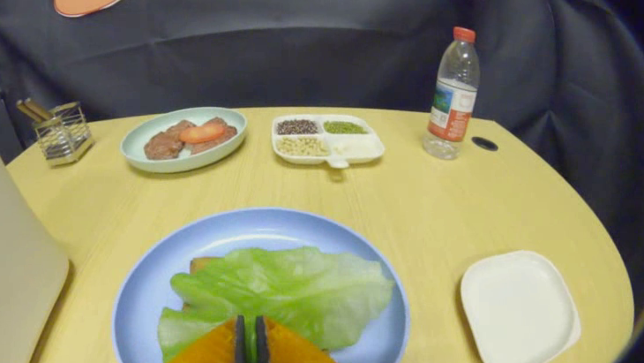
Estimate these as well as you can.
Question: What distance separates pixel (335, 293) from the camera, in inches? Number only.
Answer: 6.2

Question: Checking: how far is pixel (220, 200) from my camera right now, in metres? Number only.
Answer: 0.305

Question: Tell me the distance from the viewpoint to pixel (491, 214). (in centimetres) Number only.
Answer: 31.6

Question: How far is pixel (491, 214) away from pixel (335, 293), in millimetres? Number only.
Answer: 267

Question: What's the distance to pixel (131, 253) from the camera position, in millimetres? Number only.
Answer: 213

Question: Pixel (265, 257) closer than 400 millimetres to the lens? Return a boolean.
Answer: True

